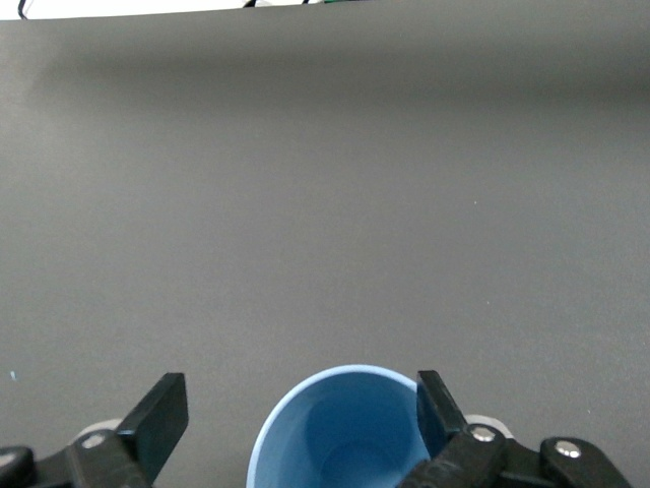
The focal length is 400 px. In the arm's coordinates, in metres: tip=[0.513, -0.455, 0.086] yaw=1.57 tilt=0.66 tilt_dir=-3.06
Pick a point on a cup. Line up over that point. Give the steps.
Cup: at (341, 431)
Going straight down, the gripper lands at: (310, 409)
Error right in the picture ≈ 0.012 m
Error up in the picture ≈ -0.005 m
Picture right, in the arm's axes = (cos(yaw), sin(yaw)) = (cos(1.57), sin(1.57)) = (0.001, 1.000)
Picture up, in the arm's axes = (-sin(yaw), cos(yaw)) = (-1.000, 0.001)
Move = error right × picture right + error up × picture up = 0.012 × (0.001, 1.000) + (-0.005) × (-1.000, 0.001) = (0.005, 0.012) m
New position = tip + move = (0.513, -0.455) + (0.005, 0.012) = (0.518, -0.443) m
Distance to move = √(0.005² + 0.012²) = 0.013 m
Lined up before the move (within 0.02 m)? 0.013 < 0.02, so yes
